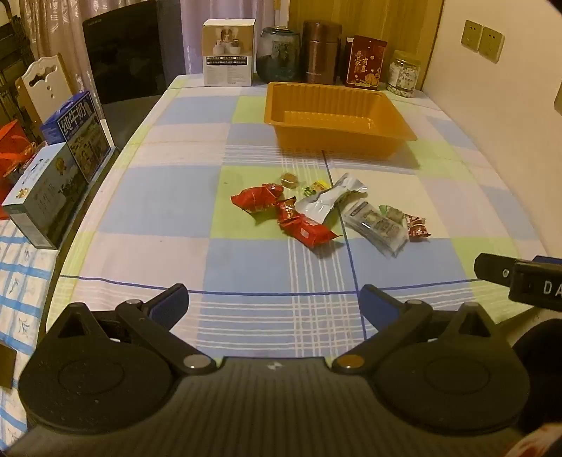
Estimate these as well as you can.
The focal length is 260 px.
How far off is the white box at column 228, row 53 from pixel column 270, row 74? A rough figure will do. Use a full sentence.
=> A straight line from pixel column 270, row 74 to the white box at column 228, row 53 would be 13 cm long.
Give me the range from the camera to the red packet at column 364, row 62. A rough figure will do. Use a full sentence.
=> The camera's distance to the red packet at column 364, row 62 comes out to 63 cm.
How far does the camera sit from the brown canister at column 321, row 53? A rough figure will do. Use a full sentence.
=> The estimated depth of the brown canister at column 321, row 53 from the camera is 61 cm.
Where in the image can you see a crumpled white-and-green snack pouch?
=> This photo doesn't show any crumpled white-and-green snack pouch.
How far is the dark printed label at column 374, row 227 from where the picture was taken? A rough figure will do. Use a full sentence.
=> Seen from the camera, the dark printed label at column 374, row 227 lies at a depth of 32 cm.
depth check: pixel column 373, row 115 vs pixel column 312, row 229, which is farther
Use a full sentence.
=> As for pixel column 373, row 115 and pixel column 312, row 229, the farther away is pixel column 373, row 115.
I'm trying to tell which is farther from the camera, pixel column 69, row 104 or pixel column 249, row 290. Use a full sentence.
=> As for pixel column 69, row 104 and pixel column 249, row 290, the farther away is pixel column 69, row 104.
